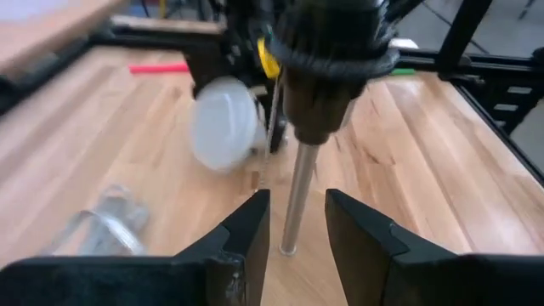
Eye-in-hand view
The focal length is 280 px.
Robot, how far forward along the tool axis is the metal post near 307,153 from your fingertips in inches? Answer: 2.6 in
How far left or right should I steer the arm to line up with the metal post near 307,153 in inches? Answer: right 0.4 in
